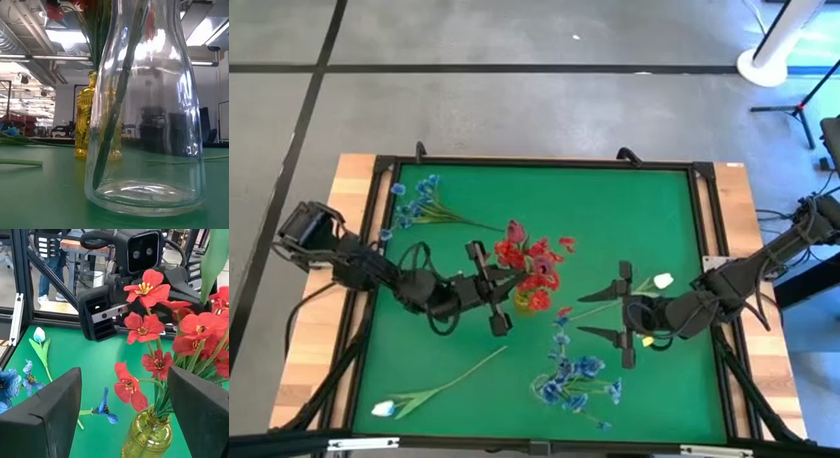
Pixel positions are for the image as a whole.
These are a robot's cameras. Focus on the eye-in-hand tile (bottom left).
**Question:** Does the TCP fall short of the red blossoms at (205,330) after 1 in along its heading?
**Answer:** yes

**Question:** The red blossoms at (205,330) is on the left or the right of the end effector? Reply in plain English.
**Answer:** The red blossoms at (205,330) lies to the gripper's right.

